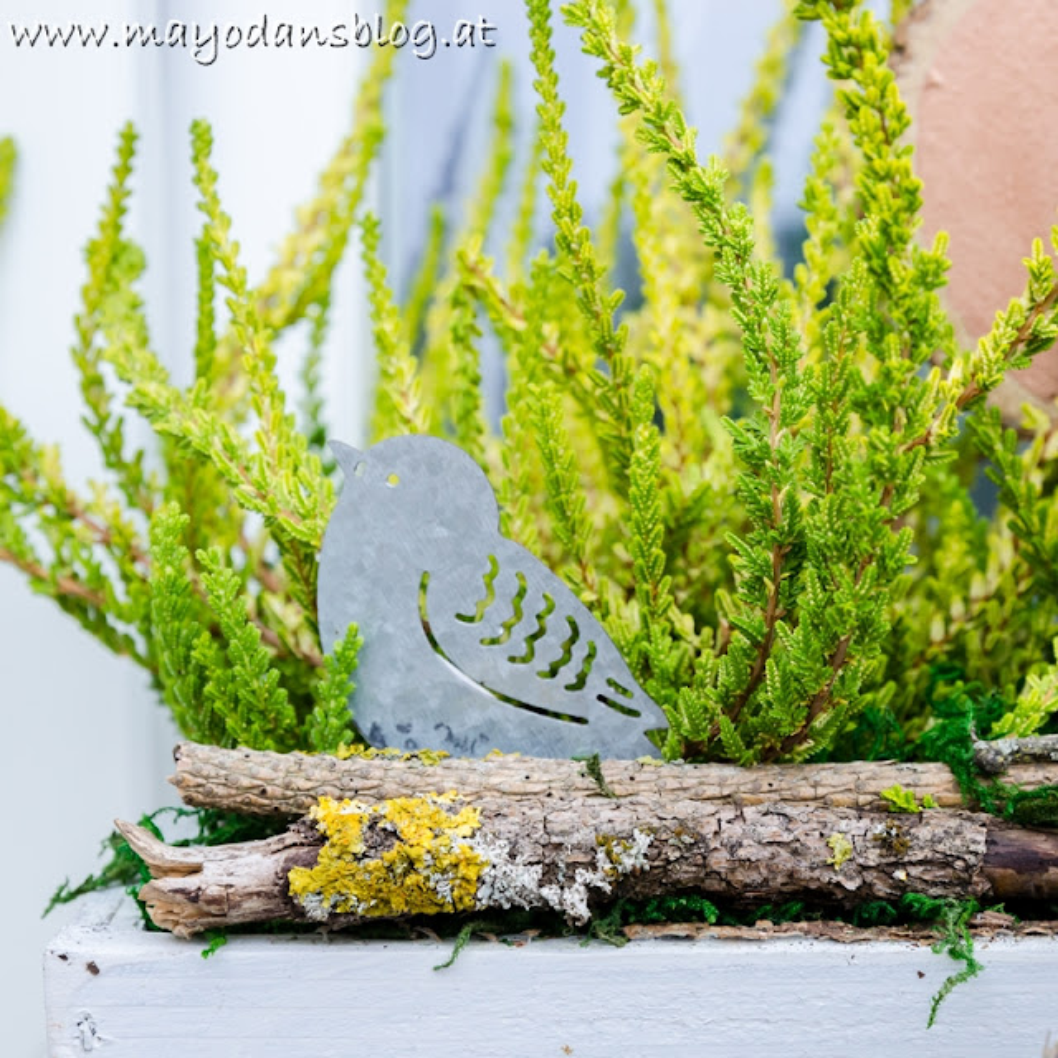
**Question:** Estimate the physical length of the metal bird silhouette from the picture. No need to be exact. Spell it out.
**Answer:** Eight centimetres.

**Question:** Estimate how far from the lens the metal bird silhouette is. No need to be exact. Spell it out.
**Answer:** Thirty centimetres.

